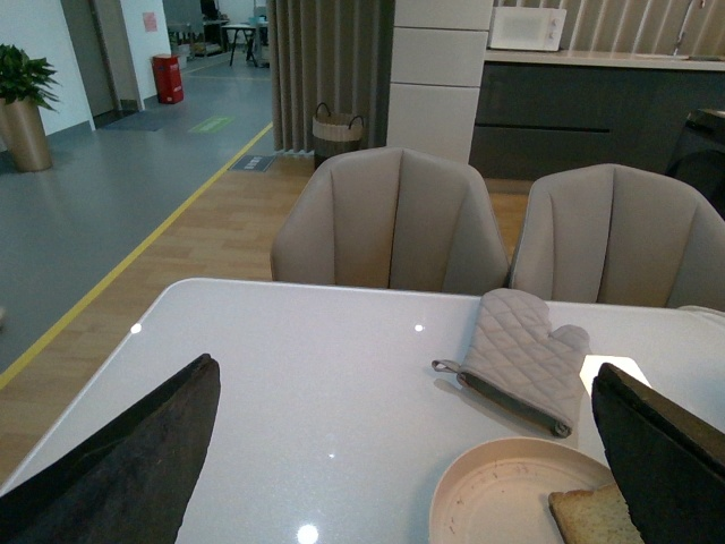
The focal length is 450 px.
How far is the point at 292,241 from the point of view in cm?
87.0

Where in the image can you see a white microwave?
[527,27]

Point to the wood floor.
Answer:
(214,244)

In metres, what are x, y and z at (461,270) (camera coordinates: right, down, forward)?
(0.195, -0.016, 0.887)

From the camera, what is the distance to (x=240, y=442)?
0.502 metres

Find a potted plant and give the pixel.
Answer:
(23, 95)

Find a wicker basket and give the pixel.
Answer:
(335, 125)

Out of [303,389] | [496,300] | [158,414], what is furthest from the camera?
[496,300]

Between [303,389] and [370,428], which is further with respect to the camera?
[303,389]

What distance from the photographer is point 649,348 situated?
664mm

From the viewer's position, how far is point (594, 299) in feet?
2.993

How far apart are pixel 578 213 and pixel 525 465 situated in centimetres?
55.6

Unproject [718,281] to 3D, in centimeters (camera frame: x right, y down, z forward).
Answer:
(65.3, 0.6, 82.0)

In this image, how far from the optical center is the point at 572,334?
0.641 m

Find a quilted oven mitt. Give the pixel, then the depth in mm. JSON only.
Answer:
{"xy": [522, 350], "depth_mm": 606}

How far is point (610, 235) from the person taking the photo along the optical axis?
87.3 cm

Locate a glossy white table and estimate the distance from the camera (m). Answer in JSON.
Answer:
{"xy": [329, 375], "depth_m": 0.601}

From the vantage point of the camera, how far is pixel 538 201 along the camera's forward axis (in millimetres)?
853

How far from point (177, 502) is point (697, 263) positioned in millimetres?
1019

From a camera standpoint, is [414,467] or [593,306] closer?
[414,467]

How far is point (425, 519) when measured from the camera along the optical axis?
16.87 inches

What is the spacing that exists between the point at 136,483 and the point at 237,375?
0.551 meters

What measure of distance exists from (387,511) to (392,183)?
0.610 metres
